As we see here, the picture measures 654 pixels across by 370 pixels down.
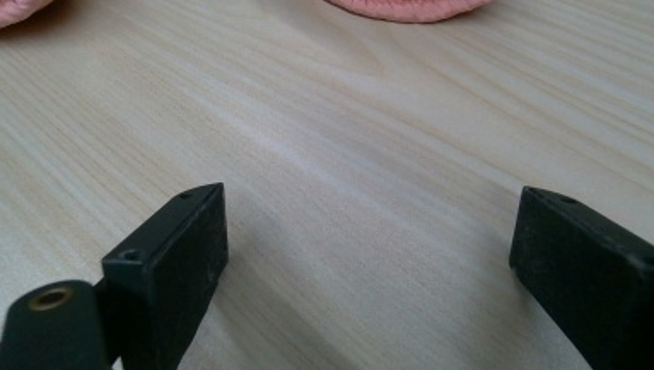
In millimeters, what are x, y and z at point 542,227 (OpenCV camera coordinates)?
(46, 9, 78)

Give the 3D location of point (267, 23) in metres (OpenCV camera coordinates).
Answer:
(-0.024, -0.066, 0.150)

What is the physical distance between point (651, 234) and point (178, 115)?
0.153 meters

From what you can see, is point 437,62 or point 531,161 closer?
point 531,161

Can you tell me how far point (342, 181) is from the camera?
0.379ft

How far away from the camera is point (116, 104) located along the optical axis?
13.0 centimetres

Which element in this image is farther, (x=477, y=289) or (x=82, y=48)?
(x=82, y=48)

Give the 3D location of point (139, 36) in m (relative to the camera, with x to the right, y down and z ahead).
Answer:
(-0.075, -0.059, 0.146)

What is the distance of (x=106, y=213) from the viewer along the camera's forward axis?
111 mm

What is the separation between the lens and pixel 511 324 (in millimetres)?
96

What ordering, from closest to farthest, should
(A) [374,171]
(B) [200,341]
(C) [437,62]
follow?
1. (B) [200,341]
2. (A) [374,171]
3. (C) [437,62]

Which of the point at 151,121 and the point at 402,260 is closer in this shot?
the point at 402,260

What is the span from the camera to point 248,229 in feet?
0.355

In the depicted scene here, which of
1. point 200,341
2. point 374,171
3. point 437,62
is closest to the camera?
point 200,341

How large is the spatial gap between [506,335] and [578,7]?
143mm

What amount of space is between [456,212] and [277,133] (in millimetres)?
62

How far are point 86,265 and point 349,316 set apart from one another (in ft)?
0.241

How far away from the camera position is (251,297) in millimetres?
99

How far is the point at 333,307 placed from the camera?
0.098 metres

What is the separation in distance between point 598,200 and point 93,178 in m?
0.157

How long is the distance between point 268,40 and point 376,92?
0.049 metres

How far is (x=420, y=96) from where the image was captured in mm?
132

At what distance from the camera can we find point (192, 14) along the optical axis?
15.2 centimetres
